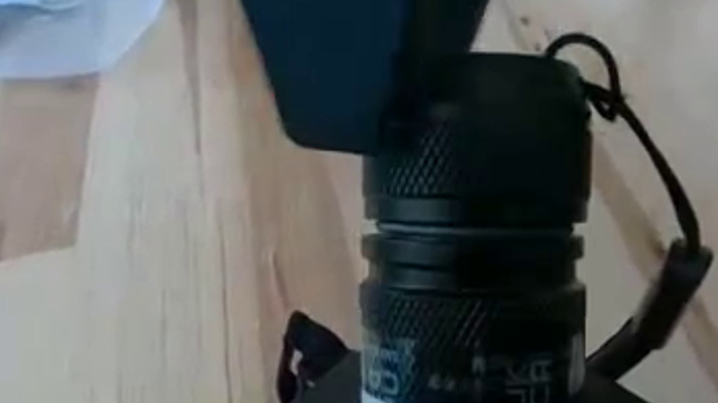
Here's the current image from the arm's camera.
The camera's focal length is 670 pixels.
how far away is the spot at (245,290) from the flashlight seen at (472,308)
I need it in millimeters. 136 mm
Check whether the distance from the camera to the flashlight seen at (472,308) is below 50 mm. nope
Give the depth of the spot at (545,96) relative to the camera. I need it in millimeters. 74 mm
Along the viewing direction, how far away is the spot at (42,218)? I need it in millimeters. 236 mm
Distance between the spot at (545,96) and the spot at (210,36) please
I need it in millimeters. 255 mm
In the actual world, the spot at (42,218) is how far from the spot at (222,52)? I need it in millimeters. 104 mm
